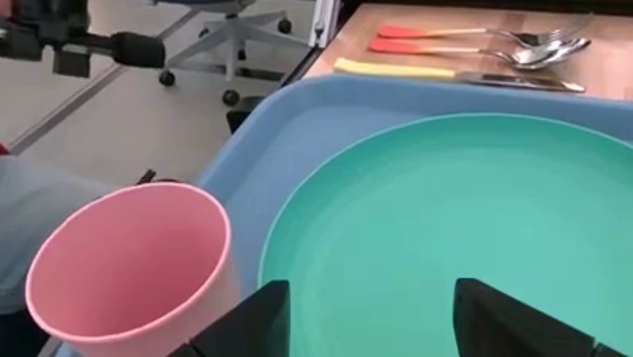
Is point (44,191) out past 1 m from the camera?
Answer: no
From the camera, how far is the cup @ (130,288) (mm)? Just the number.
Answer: 249
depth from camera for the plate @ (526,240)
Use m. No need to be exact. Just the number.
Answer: 0.30
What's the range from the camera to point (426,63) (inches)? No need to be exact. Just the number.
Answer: 19
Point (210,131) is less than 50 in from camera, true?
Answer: no
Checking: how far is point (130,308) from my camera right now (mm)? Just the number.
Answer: 251
